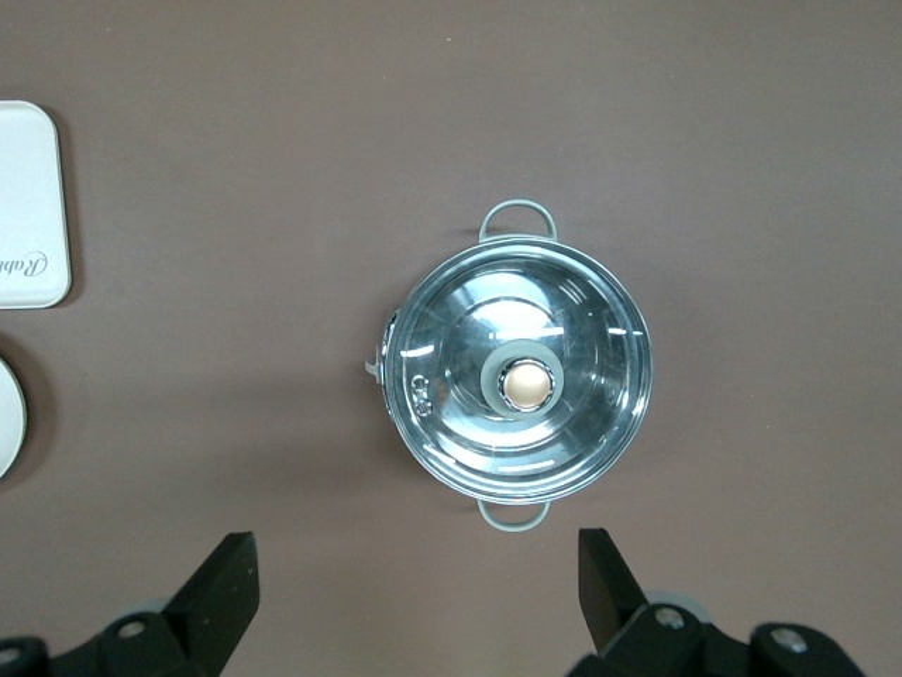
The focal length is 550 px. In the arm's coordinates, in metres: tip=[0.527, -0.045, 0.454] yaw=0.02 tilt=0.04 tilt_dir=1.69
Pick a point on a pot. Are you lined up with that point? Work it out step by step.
Pot: pixel (512, 367)
Spot straight below the gripper: (442, 368)
Gap right in the picture ≈ 0.059 m
Gap up in the picture ≈ 0.015 m
Picture right, in the arm's axes = (cos(yaw), sin(yaw)) = (cos(0.02), sin(0.02)) = (1.000, 0.020)
Picture up, in the arm's axes = (-sin(yaw), cos(yaw)) = (-0.020, 1.000)
Move = gap right · picture right + gap up · picture up = 0.059 · (1.000, 0.020) + 0.015 · (-0.020, 1.000) = (0.059, 0.016) m
New position = tip + move = (0.527, -0.045) + (0.059, 0.016) = (0.586, -0.029) m
Distance to move = √(0.059² + 0.016²) = 0.061 m
Lined up (within 0.02 m)? 0.061 ≥ 0.02, so no
